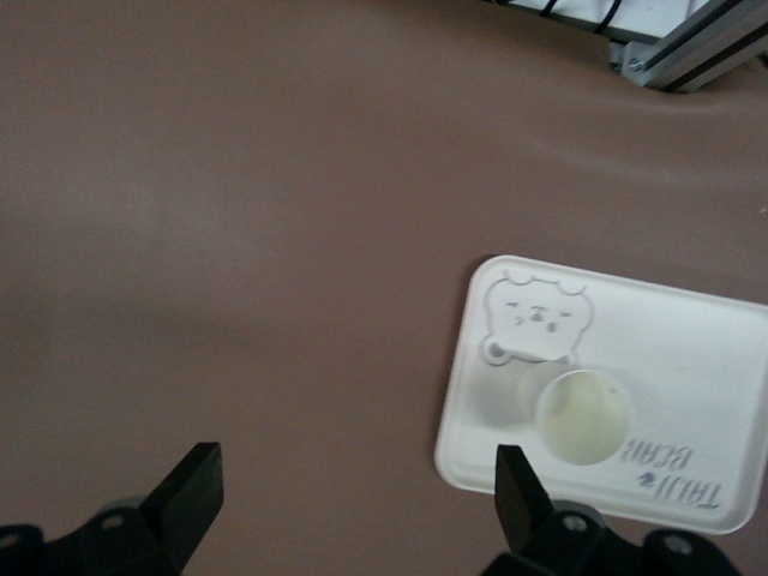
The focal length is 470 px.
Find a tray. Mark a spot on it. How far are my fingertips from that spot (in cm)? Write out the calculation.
Where the fingertips would meet: at (358, 468), depth: about 16.4 cm
Tray: at (708, 348), depth: about 43.7 cm
Forward = object depth - fingertip depth = 43.7 - 16.4 = 27.3 cm
Right of the fingertips: about 31.5 cm
Down from the fingertips: about -1.0 cm
Distance = sqrt(forward^2 + right^2 + down^2) = sqrt(27.3^2 + 31.5^2 + (-1.0)^2) = 41.7 cm
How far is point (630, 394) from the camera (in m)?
0.44
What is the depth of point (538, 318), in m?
0.43
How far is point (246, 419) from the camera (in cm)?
43.6
